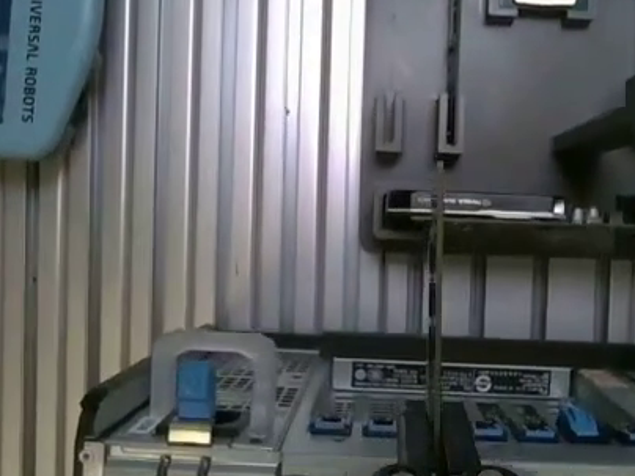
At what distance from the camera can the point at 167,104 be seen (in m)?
0.397

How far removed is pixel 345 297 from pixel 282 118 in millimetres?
119

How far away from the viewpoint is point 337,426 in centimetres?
24.2

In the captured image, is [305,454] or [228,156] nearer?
[305,454]

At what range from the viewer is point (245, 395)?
0.277 m

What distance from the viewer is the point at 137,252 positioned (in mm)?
400

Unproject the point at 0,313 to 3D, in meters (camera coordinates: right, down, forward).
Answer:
(-0.198, 0.048, 0.410)

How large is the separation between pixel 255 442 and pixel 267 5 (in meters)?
0.272

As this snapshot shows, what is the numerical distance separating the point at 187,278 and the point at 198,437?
6.98 inches

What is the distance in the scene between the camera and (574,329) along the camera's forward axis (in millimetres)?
378

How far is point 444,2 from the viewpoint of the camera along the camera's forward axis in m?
0.369

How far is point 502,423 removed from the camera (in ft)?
0.823

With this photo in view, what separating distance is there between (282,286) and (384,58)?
0.505 feet

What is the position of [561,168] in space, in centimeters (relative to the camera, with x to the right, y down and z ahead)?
(14.9, -4.2, 36.3)

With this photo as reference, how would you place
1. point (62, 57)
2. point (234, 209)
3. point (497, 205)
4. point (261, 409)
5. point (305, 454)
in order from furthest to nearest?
point (234, 209)
point (62, 57)
point (497, 205)
point (261, 409)
point (305, 454)

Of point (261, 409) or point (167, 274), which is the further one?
point (167, 274)

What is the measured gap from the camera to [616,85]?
359 millimetres
